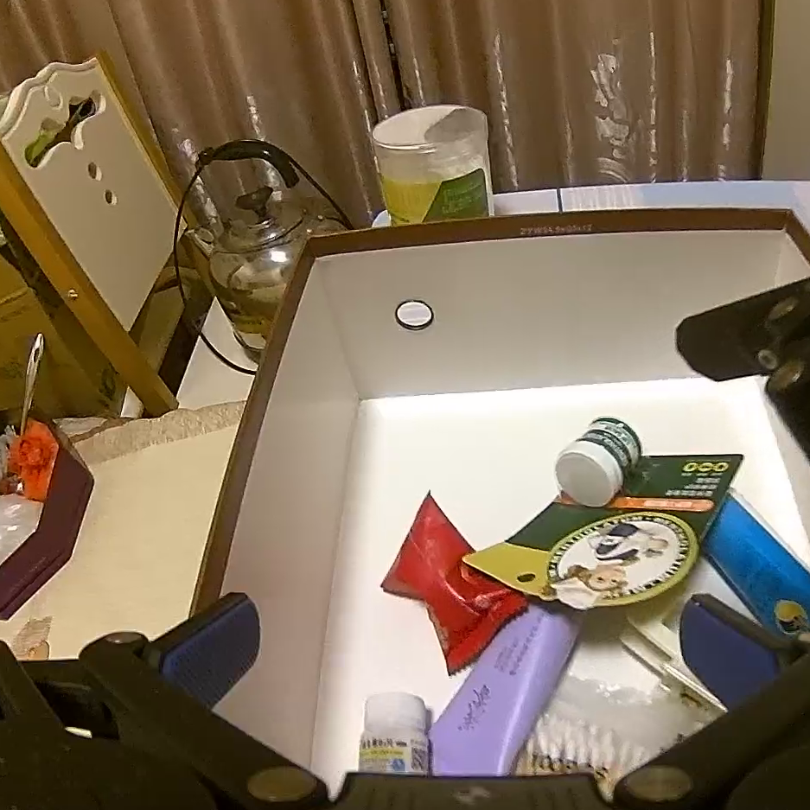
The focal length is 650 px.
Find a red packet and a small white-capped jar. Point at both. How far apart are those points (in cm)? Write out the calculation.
Red packet: pixel (449, 577), depth ~ 27.0 cm
Small white-capped jar: pixel (596, 464), depth ~ 28.7 cm
Difference in the image plane ~ 8.1 cm
Depth difference = 28.7 - 27.0 = 1.7 cm
Straight-line distance = sqrt(difference in the image plane**2 + depth difference**2) = sqrt(8.1**2 + 1.7**2) = 8.3 cm
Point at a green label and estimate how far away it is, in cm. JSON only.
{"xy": [463, 197], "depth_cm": 43.5}
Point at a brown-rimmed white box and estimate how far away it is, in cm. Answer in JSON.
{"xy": [276, 343], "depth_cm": 26.2}
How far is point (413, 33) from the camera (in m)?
1.133
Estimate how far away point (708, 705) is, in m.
0.230
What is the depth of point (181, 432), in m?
0.798
